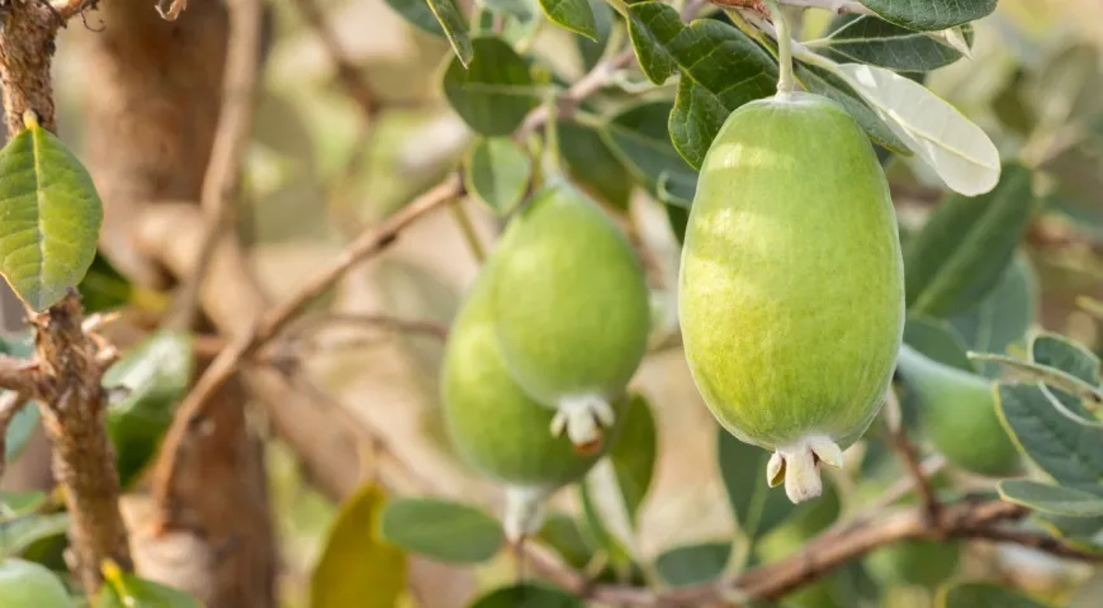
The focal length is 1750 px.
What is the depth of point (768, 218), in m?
0.258
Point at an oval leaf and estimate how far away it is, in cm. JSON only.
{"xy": [929, 128], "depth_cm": 27.2}
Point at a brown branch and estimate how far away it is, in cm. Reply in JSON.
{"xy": [288, 316], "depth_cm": 42.2}
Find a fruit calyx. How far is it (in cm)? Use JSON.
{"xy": [803, 466], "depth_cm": 26.9}
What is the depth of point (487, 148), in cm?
36.7
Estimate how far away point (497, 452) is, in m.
0.369
